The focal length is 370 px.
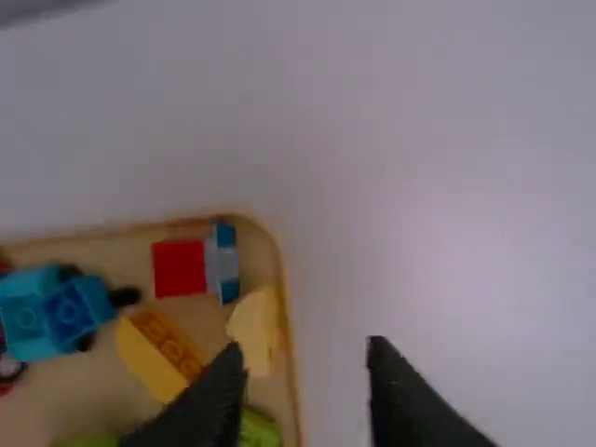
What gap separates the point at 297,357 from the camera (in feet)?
0.77

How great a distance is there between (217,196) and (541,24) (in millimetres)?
217

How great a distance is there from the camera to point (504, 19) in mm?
207

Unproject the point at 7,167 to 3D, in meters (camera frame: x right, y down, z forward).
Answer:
(-0.216, -0.043, 0.260)

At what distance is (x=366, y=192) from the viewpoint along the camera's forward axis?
223mm

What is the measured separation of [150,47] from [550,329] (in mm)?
307

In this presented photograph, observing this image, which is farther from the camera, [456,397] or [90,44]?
[90,44]

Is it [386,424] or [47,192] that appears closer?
[386,424]

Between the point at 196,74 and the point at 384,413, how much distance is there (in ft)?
0.75

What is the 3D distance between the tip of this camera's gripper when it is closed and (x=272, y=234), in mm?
134

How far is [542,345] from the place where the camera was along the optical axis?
0.21m

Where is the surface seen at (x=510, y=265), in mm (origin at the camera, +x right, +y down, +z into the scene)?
(120, 23, 212)

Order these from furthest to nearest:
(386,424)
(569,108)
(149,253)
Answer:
1. (149,253)
2. (569,108)
3. (386,424)

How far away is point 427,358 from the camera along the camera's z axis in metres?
0.22

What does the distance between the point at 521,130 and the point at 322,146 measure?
0.380 feet

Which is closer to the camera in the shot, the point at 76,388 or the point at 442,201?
the point at 442,201

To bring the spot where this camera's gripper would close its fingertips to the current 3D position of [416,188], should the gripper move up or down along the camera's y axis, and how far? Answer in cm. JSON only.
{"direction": "up", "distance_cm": 5.8}

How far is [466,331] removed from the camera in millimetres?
217

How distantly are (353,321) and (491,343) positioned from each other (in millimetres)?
82

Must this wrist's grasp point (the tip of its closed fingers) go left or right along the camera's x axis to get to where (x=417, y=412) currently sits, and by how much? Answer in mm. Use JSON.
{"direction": "right", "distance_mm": 18}

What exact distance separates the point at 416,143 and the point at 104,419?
0.28 metres

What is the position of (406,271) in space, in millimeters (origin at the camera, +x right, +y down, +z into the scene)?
(61, 27, 221)

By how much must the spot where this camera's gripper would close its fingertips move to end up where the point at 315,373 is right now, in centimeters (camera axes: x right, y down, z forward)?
(0.5, 6.0, 13.8)

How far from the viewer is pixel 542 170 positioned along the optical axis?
0.680ft

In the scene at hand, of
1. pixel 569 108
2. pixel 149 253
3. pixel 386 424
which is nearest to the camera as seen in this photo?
pixel 386 424

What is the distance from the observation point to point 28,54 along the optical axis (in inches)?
10.02

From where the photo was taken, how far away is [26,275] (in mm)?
237
